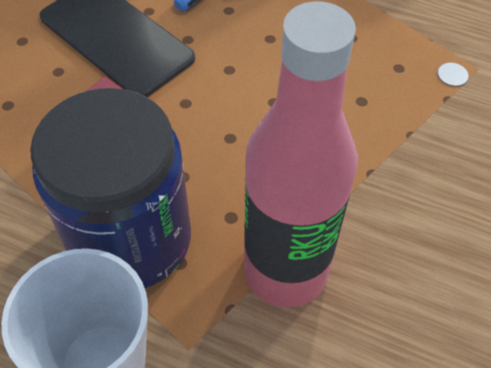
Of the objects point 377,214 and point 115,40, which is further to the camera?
point 115,40

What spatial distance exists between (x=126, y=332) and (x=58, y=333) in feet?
0.147

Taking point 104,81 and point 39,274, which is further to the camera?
point 104,81

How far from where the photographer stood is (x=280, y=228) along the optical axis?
1.194 feet

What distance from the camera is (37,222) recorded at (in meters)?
0.489

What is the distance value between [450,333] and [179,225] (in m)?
0.196

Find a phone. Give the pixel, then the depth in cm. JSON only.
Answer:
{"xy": [120, 42], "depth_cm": 57.7}

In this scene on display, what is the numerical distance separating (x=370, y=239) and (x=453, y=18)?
251 millimetres

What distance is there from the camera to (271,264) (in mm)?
405

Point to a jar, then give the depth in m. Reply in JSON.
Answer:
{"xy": [114, 179], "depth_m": 0.366}

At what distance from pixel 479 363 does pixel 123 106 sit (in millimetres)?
282

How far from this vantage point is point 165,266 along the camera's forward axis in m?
0.445

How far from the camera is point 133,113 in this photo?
15.41 inches

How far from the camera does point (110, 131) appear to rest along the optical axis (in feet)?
1.259

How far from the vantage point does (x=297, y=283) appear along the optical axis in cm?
42.1

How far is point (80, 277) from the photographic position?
395 mm

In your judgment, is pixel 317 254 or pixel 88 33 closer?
pixel 317 254

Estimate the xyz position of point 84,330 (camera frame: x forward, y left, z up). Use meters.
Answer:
(0.437, 0.106, -0.097)

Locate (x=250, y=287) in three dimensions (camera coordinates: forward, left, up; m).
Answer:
(0.460, -0.003, -0.072)
